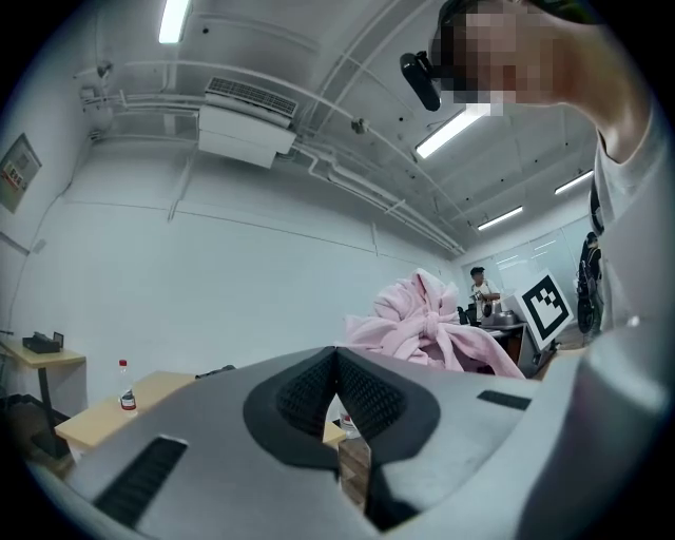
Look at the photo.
How much is the distance from the point at 410,200 to the point at 440,155?
A: 2.02 m
B: 1.16 m
C: 3.52 m
D: 0.66 m
Answer: B
I need to know which is nearer the camera, the point at 461,212 or the point at 368,293.
A: the point at 461,212
B: the point at 368,293
Answer: B
the point at 440,155 vs the point at 267,176, which is further away
A: the point at 440,155
B: the point at 267,176
Answer: A
